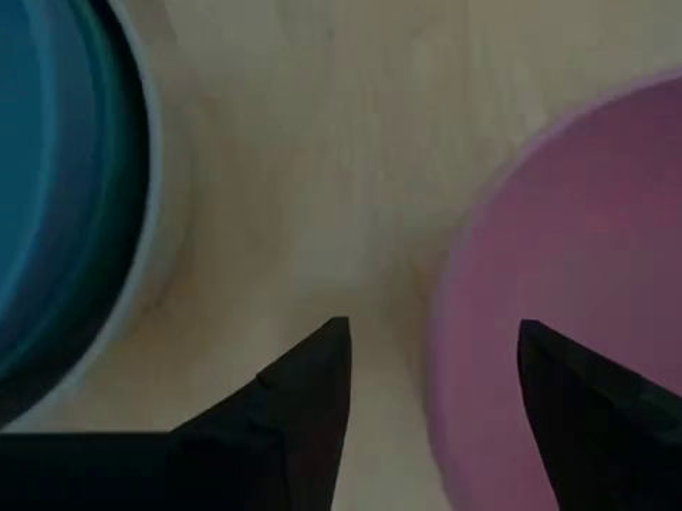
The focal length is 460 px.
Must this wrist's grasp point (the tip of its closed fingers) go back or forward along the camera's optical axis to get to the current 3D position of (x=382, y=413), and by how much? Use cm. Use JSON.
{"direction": "forward", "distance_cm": 7.2}

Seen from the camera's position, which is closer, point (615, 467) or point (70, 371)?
point (615, 467)

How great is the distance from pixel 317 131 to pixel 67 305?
0.107 metres

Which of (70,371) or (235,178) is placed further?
(235,178)

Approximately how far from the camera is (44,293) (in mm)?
116

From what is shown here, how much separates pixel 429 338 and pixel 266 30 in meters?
0.140

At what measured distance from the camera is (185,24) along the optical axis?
195 mm

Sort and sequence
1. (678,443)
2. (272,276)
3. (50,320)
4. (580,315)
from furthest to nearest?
(272,276)
(580,315)
(50,320)
(678,443)

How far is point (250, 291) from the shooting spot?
188 mm

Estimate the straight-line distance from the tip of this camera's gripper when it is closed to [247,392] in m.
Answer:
0.051

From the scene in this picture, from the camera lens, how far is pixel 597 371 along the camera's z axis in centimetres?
7.0

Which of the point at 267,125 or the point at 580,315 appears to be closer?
the point at 580,315

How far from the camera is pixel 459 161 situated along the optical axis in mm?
177

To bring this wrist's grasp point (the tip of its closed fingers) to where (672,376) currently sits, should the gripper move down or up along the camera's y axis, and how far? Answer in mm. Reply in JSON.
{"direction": "down", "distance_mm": 25}

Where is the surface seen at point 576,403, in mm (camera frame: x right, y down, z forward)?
(38, 24, 71)

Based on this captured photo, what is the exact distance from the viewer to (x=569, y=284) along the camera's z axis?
15.8 cm

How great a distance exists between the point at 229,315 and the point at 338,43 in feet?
0.387

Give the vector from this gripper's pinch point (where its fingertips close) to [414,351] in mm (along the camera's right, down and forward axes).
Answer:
(8, 19, 71)

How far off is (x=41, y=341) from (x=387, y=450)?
12.2 centimetres

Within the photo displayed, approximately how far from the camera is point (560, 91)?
17.2 centimetres

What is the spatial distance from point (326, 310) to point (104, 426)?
10.3cm

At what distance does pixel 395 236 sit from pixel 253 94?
8.1 centimetres

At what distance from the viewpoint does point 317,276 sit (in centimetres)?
18.5

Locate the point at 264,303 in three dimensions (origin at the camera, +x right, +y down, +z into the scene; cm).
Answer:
(-3.0, 1.9, 18.7)

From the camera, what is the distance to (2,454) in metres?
0.040

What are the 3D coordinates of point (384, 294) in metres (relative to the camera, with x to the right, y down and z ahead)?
(0.017, 0.015, 0.181)

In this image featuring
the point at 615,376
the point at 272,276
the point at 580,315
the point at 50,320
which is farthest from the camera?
the point at 272,276
